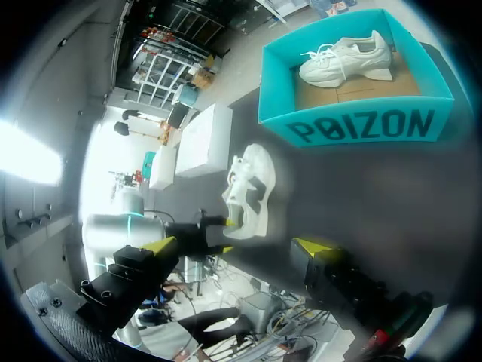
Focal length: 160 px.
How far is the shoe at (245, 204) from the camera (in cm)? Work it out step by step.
True size ≈ 28.3 cm
Edges: (240, 238), (256, 144)
Size in the image = √((256 − 240)² + (238 − 144)²) = 95 px
Distance from the camera = focal length × true size ÷ size in the image = 160 × 28.3 ÷ 95 = 47.7 cm
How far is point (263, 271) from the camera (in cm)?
42.9
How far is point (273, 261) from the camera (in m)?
0.413
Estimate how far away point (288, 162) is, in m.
0.429
